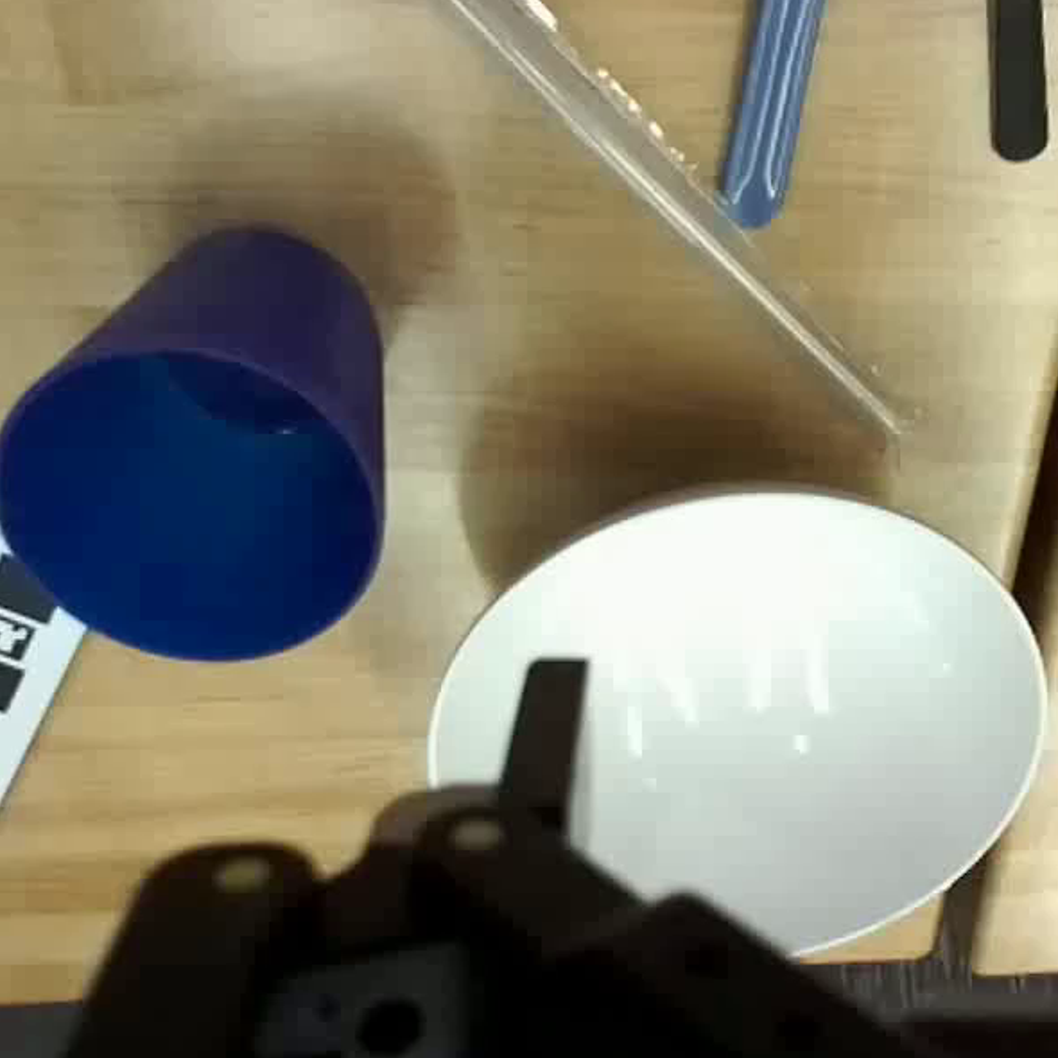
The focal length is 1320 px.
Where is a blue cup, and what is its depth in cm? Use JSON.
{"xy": [190, 445], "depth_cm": 35.5}
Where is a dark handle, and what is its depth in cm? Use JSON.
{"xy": [1021, 45], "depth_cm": 33.7}
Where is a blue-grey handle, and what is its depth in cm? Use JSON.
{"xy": [757, 171], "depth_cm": 34.4}
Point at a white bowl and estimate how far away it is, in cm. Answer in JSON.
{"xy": [806, 646], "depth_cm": 41.8}
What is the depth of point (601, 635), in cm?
40.2
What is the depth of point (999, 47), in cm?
33.8
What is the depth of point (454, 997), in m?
0.115
